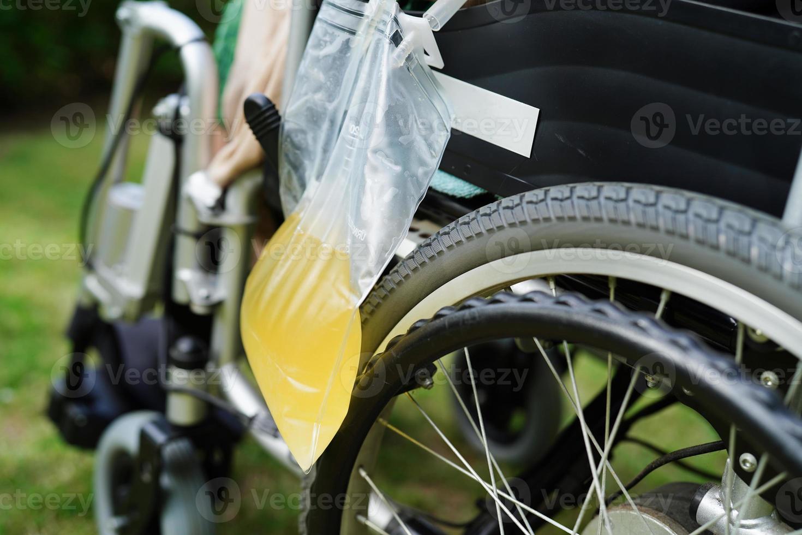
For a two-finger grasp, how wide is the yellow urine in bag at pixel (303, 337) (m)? Width-wise, the yellow urine in bag at pixel (303, 337) comes in at 0.104 meters.
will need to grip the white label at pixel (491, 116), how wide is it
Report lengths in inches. The true width of the white label at pixel (491, 116) is 1.7 inches.
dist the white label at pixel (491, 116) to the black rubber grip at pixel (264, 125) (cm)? The distance separating the white label at pixel (491, 116) and the black rubber grip at pixel (264, 125) is roughly 23.4 centimeters.
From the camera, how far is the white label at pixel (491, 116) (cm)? The z-distance from the camera to the white label at pixel (491, 116) is 96.1 centimeters.
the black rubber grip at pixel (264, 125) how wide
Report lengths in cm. The span of the black rubber grip at pixel (264, 125) from edge to edge is 3.0 centimeters.
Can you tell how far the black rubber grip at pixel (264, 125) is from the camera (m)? The depth of the black rubber grip at pixel (264, 125) is 1.067 meters.
